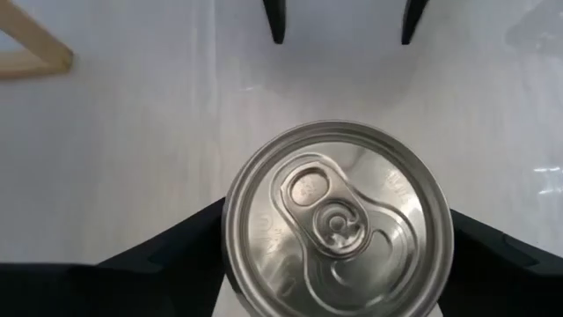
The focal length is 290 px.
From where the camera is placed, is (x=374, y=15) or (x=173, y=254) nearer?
(x=173, y=254)

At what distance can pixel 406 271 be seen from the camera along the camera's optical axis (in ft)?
0.23

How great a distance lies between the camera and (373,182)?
81 mm

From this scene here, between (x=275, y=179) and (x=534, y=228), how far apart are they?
185mm

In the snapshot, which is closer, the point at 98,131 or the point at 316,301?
the point at 316,301

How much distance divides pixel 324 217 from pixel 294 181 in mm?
13

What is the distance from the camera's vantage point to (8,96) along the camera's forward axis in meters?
0.23

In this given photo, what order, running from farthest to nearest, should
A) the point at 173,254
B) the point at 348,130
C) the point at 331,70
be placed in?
the point at 331,70 → the point at 348,130 → the point at 173,254

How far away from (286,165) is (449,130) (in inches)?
6.30

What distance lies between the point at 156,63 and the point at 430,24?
21.8 centimetres

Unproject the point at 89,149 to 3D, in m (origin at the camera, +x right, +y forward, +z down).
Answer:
(-0.146, 0.212, -0.009)

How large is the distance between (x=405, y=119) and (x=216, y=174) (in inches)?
5.40

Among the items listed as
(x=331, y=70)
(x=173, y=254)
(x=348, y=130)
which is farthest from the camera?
(x=331, y=70)

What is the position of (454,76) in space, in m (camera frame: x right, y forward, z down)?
(0.124, 0.205, -0.062)

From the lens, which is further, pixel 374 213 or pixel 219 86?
pixel 219 86

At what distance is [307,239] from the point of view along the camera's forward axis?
0.08m

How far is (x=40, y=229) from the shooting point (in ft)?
0.65

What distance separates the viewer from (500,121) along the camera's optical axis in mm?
193

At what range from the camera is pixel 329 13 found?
228 millimetres

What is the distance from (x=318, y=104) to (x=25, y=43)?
0.725 ft

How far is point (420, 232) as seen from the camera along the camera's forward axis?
0.07 m

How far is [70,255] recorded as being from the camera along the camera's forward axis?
191mm

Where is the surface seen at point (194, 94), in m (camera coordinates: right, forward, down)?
(-0.068, 0.217, -0.051)
